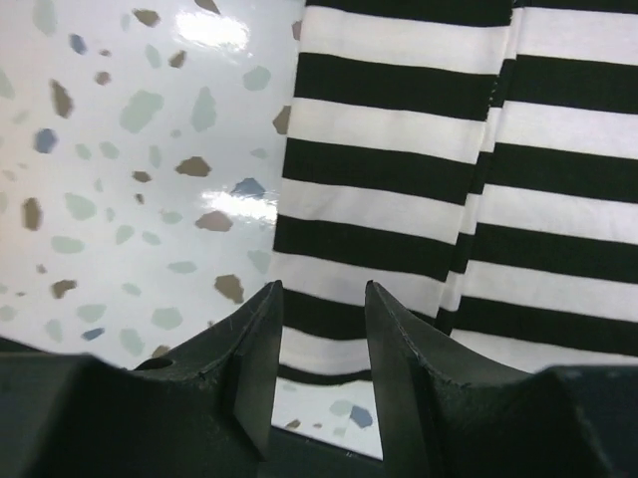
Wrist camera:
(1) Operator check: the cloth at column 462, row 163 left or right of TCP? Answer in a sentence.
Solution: Aligning the TCP with the cloth at column 462, row 163 requires a shift to the right.
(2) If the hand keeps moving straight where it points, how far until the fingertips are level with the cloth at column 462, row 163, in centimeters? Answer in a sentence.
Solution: For the fingertips to be even with the cloth at column 462, row 163, the arm must advance 6.7 cm.
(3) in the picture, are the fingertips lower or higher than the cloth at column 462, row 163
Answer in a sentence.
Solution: In the picture, the fingertips appear lower than the cloth at column 462, row 163.
